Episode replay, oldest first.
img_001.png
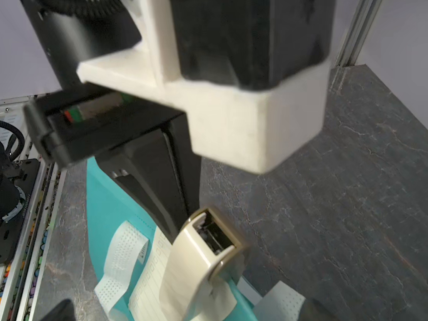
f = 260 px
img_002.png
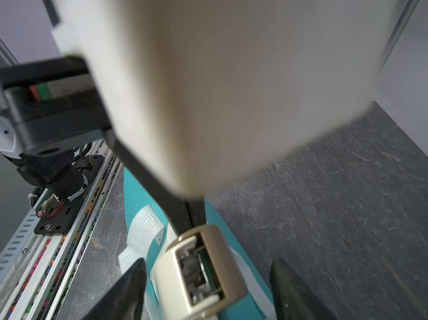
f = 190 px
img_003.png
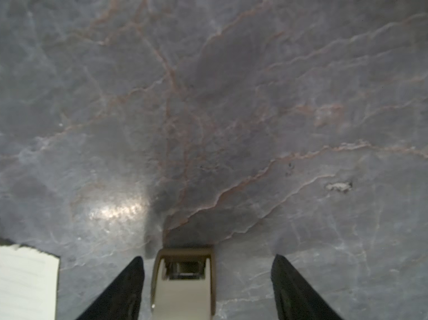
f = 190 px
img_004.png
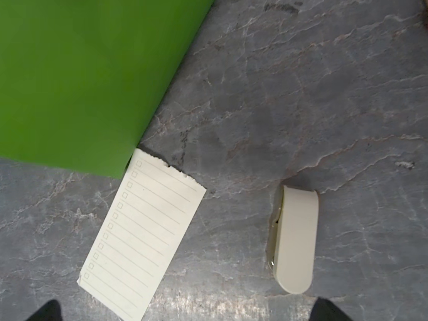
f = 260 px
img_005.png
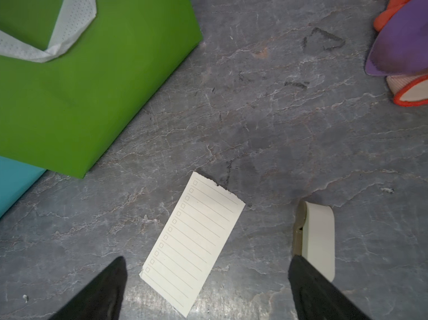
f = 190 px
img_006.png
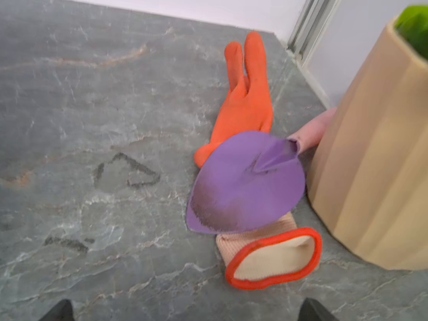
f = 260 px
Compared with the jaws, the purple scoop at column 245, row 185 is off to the right.
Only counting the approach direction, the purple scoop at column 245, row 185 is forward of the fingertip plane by 11 centimeters.
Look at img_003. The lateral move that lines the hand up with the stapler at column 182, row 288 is 1 centimeter to the left.
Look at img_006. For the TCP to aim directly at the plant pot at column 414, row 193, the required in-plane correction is 13 centimeters to the right and 1 centimeter up.
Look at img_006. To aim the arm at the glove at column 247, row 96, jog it 6 centimeters to the right and 4 centimeters up.
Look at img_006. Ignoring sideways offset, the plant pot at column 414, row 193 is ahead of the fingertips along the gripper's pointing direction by 7 centimeters.
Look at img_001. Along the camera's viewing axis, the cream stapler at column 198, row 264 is 12 centimeters out.
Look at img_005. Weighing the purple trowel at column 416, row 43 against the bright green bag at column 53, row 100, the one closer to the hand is the bright green bag.
